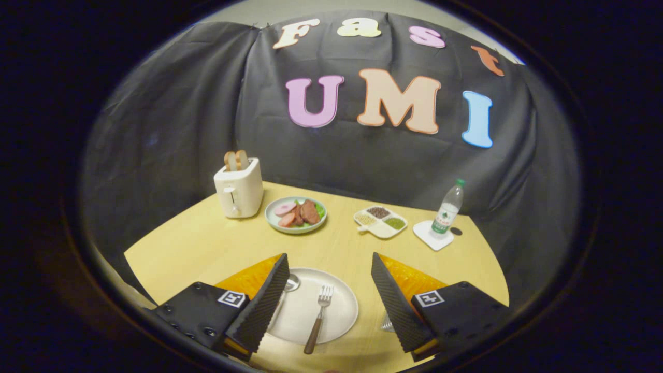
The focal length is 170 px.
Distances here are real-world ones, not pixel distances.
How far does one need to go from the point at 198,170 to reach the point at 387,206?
3.648 feet

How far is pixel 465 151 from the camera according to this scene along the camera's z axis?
57.1 centimetres

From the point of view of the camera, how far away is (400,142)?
0.666 m

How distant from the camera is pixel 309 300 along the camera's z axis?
0.906 ft

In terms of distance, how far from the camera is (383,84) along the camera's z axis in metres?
0.571

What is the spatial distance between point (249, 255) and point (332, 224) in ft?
0.940

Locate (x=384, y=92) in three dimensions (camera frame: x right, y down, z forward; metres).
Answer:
(0.216, -0.498, 0.589)

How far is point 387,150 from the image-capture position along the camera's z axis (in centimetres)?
69.7

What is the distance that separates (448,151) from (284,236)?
0.756m

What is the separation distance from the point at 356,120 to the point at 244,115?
0.669m

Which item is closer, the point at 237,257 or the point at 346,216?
the point at 237,257

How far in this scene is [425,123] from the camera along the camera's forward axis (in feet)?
1.948

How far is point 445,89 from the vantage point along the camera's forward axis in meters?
0.487

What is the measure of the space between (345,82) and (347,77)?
3.2 cm

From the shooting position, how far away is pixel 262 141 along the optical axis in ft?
2.809

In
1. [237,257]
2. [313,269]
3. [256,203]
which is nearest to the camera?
[313,269]

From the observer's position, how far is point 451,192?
1.376 ft

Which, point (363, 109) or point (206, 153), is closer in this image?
point (363, 109)

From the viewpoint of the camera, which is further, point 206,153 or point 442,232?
point 206,153

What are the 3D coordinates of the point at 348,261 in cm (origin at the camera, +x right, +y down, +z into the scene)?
(3.5, 20.0, 40.3)

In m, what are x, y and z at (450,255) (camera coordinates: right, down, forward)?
(0.351, 0.213, 0.392)

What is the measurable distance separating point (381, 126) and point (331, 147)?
25.8cm

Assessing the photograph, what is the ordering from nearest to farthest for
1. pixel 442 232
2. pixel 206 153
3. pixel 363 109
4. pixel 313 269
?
pixel 313 269
pixel 442 232
pixel 363 109
pixel 206 153
